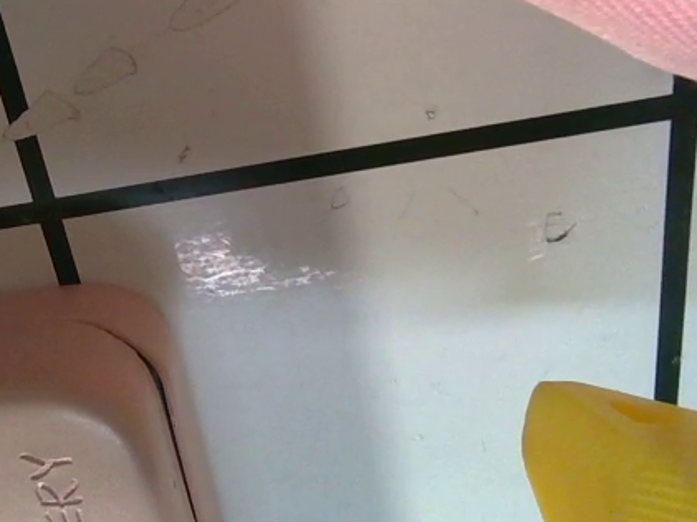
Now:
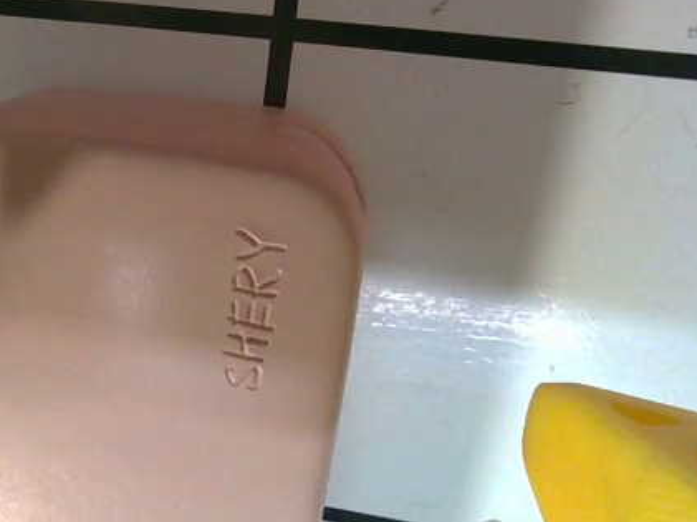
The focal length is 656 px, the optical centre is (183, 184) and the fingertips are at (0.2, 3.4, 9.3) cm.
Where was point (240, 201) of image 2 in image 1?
[11, 431]
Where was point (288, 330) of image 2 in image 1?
out of view
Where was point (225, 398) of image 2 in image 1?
out of view
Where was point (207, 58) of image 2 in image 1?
out of view
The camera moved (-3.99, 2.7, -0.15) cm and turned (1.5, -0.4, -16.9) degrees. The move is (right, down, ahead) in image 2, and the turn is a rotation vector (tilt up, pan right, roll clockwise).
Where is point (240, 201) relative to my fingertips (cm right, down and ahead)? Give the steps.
Same point in image 1: (11, 431)
Lens distortion: small
Corrected for the turn = (11, 431) rotated by (-1.5, 0.4, 16.9) degrees = (-53, 389)
Parallax in x = -53 - 240 = -293 px
Pixels from centre = -53 - 183 = -236 px
Depth = (focal length * move right - pixels from centre * move ahead) / parallax = (656 * (-3.99) - (-236) * (-0.15)) / (-293) = (-2617.44 - 35.4) / (-293) = -2652.84 / (-293) = 9.1 cm
Right of the camera = (x - centre x) * depth / focal length = (240 - 183) * 9.1 / 656 = 0.8 cm
Down from the camera = (y - centre y) * depth / focal length = (201 - 184) * 9.1 / 656 = 0.2 cm
From the fingertips = (right, down, depth) - fingertips = (0.8, 0.2, 9.1) - (0.2, 3.4, 9.3) = (0.6, -3.2, -0.2) cm
If I closed now, would that point be between the fingertips? no
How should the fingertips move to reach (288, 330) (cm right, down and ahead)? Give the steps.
Same point in image 1: out of view, so can't triangulate
Depth ≈ 9.9 cm
Right of the camera = (x - centre x) * depth / focal length = (288 - 183) * 9.9 / 656 = 1.6 cm
Down from the camera = (y - centre y) * depth / focal length = (330 - 184) * 9.9 / 656 = 2.2 cm
From the fingertips = (right, down, depth) - fingertips = (1.6, 2.2, 9.9) - (0.2, 3.4, 9.3) = (1.4, -1.2, 0.6) cm
If I closed now, would that point be between the fingertips? maybe
